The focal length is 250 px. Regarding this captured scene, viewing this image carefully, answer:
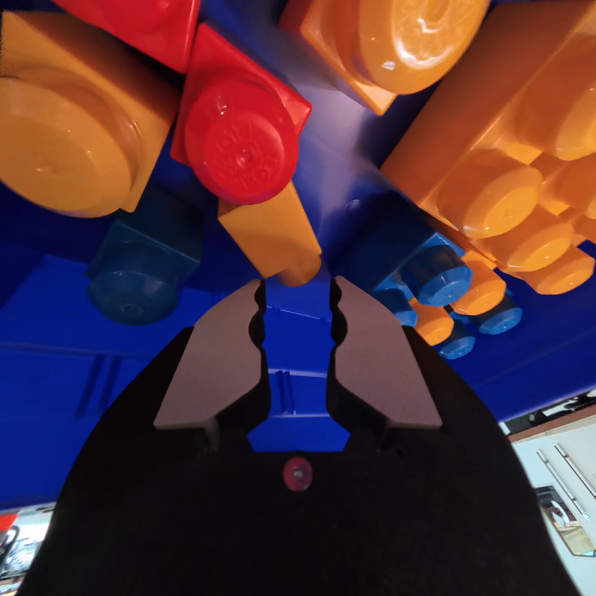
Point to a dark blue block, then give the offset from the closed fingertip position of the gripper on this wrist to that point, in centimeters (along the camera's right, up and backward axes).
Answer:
(142, 274), offset (-5.0, -0.1, 6.3)

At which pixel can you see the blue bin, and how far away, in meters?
[97,354], 0.112 meters

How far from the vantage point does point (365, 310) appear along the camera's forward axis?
102mm

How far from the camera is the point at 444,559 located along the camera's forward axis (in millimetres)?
40

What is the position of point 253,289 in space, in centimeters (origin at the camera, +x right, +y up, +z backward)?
(-2.0, 0.4, -11.6)

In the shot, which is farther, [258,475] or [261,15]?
[261,15]

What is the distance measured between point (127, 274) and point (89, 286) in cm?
1.3

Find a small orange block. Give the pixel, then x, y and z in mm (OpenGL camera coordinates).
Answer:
[274, 238], at (-10, 25, -104)

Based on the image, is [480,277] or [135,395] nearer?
[135,395]

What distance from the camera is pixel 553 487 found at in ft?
12.322

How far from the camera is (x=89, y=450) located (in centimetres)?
5.6

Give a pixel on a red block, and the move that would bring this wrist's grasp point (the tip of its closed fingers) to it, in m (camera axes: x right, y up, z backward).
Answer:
[238, 142], offset (-0.013, 0.027, 0.087)

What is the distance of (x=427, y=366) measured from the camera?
0.077 metres

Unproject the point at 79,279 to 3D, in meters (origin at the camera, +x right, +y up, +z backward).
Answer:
(-0.110, 0.010, -0.126)

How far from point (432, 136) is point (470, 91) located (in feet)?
0.054

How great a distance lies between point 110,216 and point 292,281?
0.300 feet

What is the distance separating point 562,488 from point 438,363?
590.6 cm

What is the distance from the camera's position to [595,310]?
148 mm

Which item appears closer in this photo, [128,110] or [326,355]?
[128,110]

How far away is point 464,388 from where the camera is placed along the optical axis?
71mm

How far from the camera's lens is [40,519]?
2.423 m
